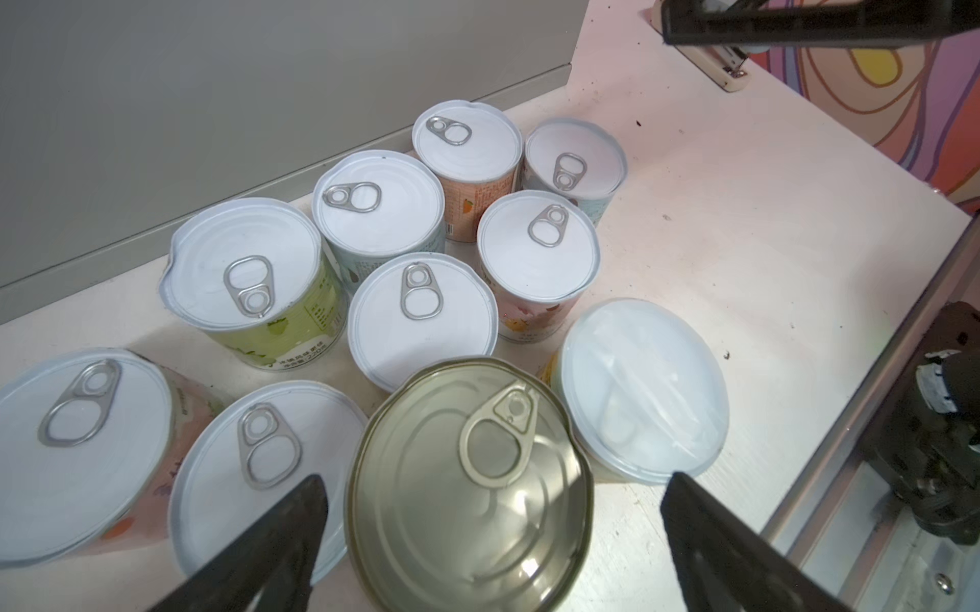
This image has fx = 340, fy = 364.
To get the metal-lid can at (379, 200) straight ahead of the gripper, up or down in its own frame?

up

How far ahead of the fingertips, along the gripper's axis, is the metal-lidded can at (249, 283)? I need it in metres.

0.096 m

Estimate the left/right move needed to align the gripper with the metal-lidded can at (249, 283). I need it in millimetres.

left 119 mm

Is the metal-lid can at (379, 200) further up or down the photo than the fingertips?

up

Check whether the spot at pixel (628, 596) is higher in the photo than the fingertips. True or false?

false

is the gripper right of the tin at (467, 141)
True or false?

true

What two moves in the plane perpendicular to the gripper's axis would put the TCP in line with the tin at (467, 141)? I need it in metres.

left 0.014 m and up 0.074 m

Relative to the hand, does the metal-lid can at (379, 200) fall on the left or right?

left

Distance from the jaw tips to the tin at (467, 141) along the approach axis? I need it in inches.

7.6 in

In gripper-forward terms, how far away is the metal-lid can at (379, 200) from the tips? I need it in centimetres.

14.3 cm

